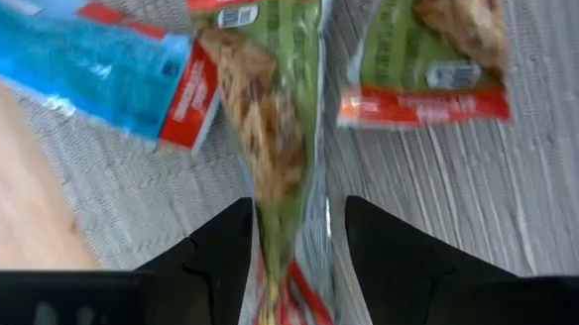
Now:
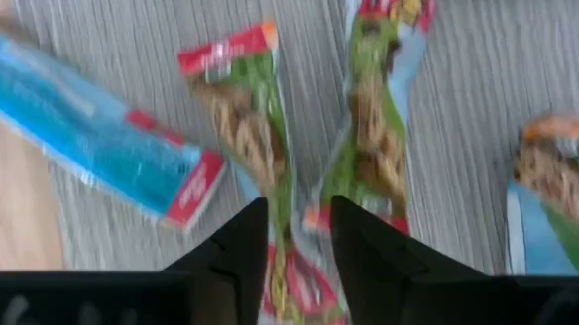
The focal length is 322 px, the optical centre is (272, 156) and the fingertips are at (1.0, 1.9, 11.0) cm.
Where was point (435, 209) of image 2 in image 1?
[555, 73]
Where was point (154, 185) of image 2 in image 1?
[136, 99]
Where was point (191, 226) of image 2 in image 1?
[199, 145]
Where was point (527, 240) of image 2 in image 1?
out of view
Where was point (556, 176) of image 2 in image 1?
out of view
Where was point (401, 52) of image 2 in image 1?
out of view
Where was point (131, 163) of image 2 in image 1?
[97, 72]
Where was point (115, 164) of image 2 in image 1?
[77, 76]
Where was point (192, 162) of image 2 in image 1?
[180, 58]
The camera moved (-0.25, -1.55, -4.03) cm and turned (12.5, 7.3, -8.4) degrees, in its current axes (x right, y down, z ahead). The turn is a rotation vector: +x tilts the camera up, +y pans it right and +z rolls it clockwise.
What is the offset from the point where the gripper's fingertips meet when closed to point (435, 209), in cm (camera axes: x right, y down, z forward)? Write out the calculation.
Same point in image 1: (555, 73)
Lens distortion: small
Without the rotation = (555, 73) rotated by (-12.5, -7.3, 8.4) degrees = (488, 184)
Disparity in x = 488 − 435 = 53 px
Pixels from centre = 488 − 272 = 216 px
Depth = (focal length × move right − pixels from centre × move ahead) / disparity = (322 × (-0.25) − 216 × (-4.03)) / 53 = (-80.5 − (-870.48)) / 53 = 789.98 / 53 = 14.9 cm
Right of the camera = (x − centre x) × depth / focal length = (435 − 272) × 14.9 / 322 = 7.5 cm
Down from the camera = (y − centre y) × depth / focal length = (209 − 156) × 14.9 / 322 = 2.5 cm
From the fingertips = (right, down, depth) − fingertips = (7.5, 2.5, 14.9) − (1.0, 1.9, 11.0) = (6.5, 0.6, 3.9) cm
Between the fingers? no
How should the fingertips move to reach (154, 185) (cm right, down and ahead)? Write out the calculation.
Same point in image 1: (136, 99)
Lens distortion: small
Without the rotation = (136, 99) rotated by (-12.5, -7.3, 8.4) degrees = (94, 145)
Disparity in x = 94 − 154 = -60 px
Pixels from centre = 94 − 272 = -178 px
Depth = (focal length × move right − pixels from centre × move ahead) / disparity = (322 × (-0.25) − (-178) × (-4.03)) / (-60) = (-80.5 − 717.34) / (-60) = -797.84 / (-60) = 13.3 cm
Right of the camera = (x − centre x) × depth / focal length = (154 − 272) × 13.3 / 322 = -4.9 cm
Down from the camera = (y − centre y) × depth / focal length = (185 − 156) × 13.3 / 322 = 1.2 cm
From the fingertips = (right, down, depth) − fingertips = (-4.9, 1.2, 13.3) − (1.0, 1.9, 11.0) = (-5.9, -0.7, 2.3) cm
Between the fingers? no
